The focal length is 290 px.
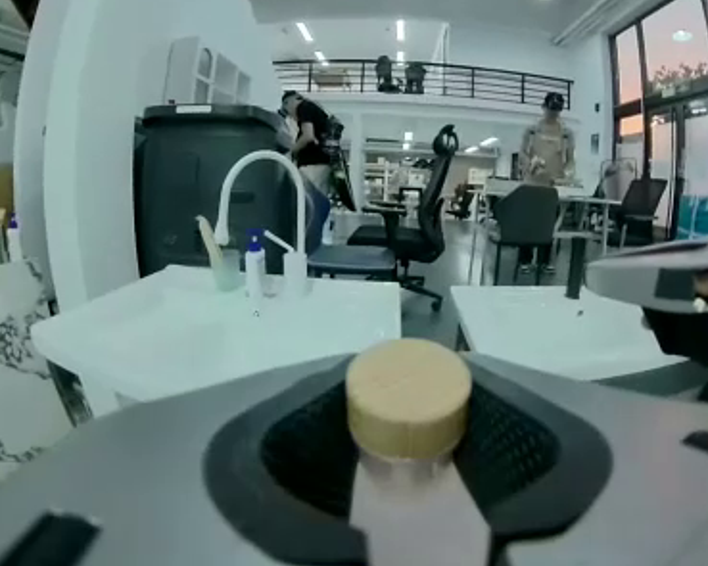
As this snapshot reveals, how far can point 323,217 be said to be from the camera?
143.7 centimetres

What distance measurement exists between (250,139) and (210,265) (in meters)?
0.47

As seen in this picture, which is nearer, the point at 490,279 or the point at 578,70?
the point at 490,279

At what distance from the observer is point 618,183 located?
12.144 feet

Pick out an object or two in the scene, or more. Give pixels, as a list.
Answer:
- bottle (409,400)

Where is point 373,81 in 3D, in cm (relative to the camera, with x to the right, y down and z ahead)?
(28.0, -403.3, 489.9)

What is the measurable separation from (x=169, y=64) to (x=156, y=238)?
5.580 feet

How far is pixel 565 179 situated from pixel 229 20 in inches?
137.61

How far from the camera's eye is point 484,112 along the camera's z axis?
4597 mm

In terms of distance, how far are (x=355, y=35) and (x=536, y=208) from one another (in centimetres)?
563.1

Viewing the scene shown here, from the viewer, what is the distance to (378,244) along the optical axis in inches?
61.99

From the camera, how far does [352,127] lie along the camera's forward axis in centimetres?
500.9

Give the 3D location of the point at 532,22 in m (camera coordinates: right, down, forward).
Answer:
(3.440, -5.055, 3.497)

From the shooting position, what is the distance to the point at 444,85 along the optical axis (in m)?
4.58

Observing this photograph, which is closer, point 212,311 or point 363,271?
point 212,311

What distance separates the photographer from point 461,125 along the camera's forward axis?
4850 mm

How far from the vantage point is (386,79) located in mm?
4754

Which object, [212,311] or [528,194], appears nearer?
[212,311]
